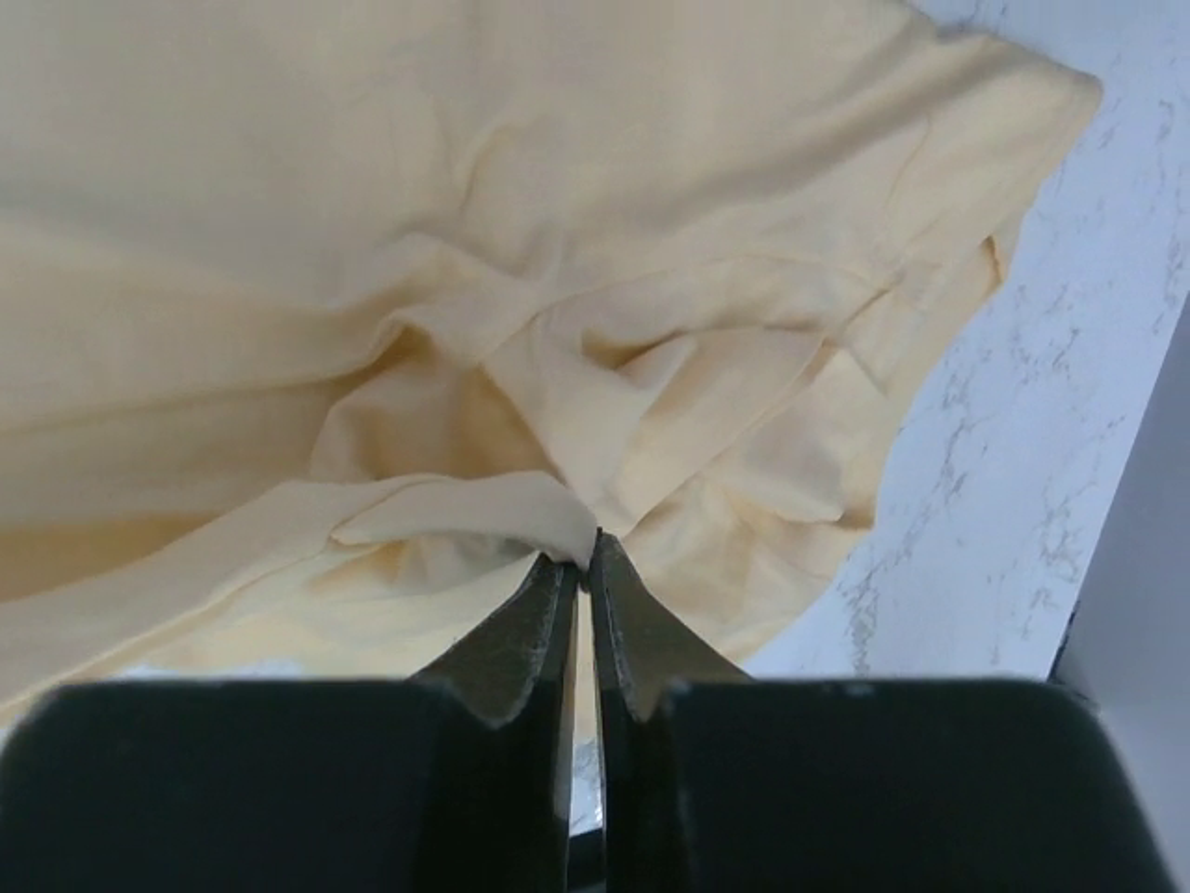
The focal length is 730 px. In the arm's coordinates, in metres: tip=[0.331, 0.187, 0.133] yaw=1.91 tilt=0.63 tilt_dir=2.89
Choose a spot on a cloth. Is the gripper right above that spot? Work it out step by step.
Cloth: at (395, 296)
Spot straight below the gripper: (463, 409)
Error right in the picture: about -0.018 m
Error up in the picture: about 0.036 m
Picture right, in the arm's axes = (cos(yaw), sin(yaw)) = (cos(1.91), sin(1.91)) = (-0.333, 0.943)
Picture up, in the arm's axes = (-sin(yaw), cos(yaw)) = (-0.943, -0.333)
Move = error right * picture right + error up * picture up = -0.018 * (-0.333, 0.943) + 0.036 * (-0.943, -0.333) = (-0.028, -0.029) m
New position = tip + move = (0.331, 0.187) + (-0.028, -0.029) = (0.303, 0.158) m
Length of the move = sqrt((-0.028)^2 + (-0.029)^2) = 0.040 m
Lined up (within 0.02 m)? 0.040 >= 0.02, so no
